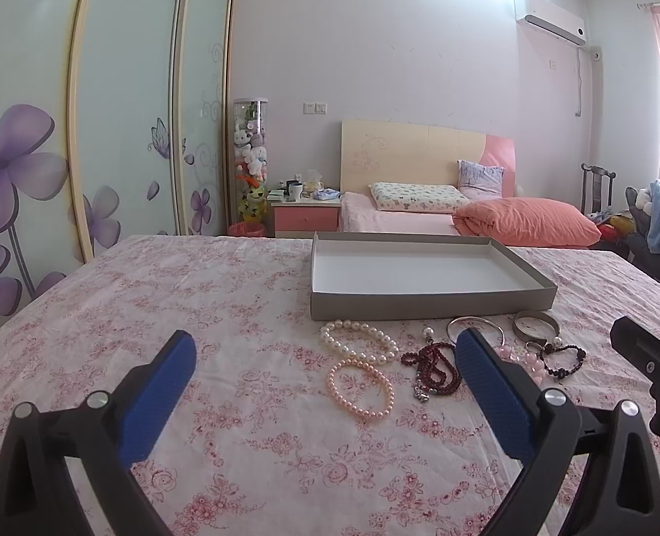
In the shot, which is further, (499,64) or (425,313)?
(499,64)

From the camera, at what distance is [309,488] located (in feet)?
0.534

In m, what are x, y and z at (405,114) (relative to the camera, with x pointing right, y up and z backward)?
(0.595, 1.182, -2.175)

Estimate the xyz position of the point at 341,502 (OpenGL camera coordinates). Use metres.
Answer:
(0.007, -0.146, -0.154)

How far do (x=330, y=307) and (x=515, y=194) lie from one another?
2656 millimetres

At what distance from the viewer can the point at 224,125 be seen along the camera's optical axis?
84.31 inches

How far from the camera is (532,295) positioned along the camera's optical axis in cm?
33.9

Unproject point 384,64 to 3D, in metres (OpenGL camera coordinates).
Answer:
(0.426, 1.555, -2.011)

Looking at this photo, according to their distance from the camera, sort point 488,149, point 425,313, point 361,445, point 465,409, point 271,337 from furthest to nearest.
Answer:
point 488,149, point 425,313, point 271,337, point 465,409, point 361,445

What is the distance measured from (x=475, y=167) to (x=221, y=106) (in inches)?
79.14

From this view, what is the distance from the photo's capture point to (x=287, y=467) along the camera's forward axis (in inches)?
6.99

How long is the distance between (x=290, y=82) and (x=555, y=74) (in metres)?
2.518

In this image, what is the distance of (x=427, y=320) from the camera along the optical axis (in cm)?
34.8

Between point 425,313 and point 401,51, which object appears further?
point 401,51

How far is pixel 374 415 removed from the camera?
0.719 feet

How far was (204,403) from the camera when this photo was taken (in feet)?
0.727

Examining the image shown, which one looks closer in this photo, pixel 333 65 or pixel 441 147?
pixel 333 65

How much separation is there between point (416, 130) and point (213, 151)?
1.519m

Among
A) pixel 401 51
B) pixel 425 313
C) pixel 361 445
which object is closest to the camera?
pixel 361 445

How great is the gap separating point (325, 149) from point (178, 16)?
1465 mm

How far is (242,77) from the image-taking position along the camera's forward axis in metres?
2.020

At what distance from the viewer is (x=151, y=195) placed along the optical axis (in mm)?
1263

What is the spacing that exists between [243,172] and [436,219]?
4.531 feet
